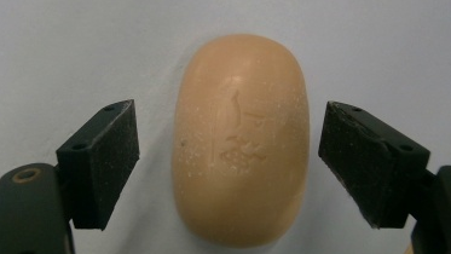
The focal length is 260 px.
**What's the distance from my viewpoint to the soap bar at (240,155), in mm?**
102mm

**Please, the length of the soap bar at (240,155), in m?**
0.090m

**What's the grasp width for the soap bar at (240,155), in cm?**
5.4cm

